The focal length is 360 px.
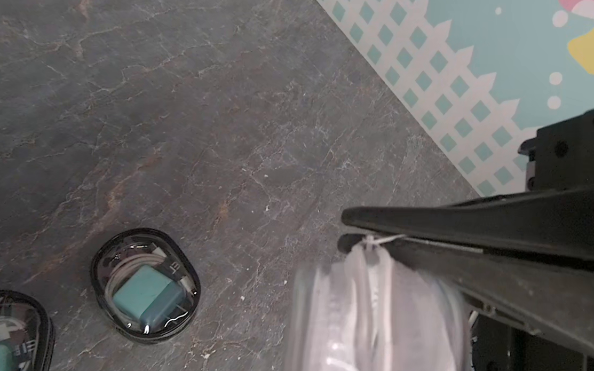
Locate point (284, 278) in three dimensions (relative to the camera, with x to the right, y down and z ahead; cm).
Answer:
(-1.1, 10.7, 44.8)

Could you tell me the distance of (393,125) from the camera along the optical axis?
0.66 metres

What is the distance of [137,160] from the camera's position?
0.47 metres

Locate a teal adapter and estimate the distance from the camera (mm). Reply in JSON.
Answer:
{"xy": [144, 297], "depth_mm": 366}

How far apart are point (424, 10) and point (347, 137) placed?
0.913 feet

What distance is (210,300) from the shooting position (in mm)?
412

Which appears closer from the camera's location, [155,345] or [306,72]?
[155,345]

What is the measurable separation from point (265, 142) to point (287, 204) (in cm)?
9.6

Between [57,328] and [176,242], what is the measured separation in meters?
0.12

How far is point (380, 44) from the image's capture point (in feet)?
2.44

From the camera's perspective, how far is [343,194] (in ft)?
1.77

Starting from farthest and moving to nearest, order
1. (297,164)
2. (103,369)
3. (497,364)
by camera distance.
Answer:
(297,164)
(103,369)
(497,364)

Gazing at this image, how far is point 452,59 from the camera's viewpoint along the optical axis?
633 mm

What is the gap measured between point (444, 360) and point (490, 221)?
40 mm

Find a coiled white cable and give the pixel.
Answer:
[119,273]

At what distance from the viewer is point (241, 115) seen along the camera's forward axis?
0.55 metres

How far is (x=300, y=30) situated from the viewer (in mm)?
693

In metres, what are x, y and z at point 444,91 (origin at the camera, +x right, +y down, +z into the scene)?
(0.294, -0.175, 0.671)

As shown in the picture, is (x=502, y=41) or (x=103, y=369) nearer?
(x=103, y=369)
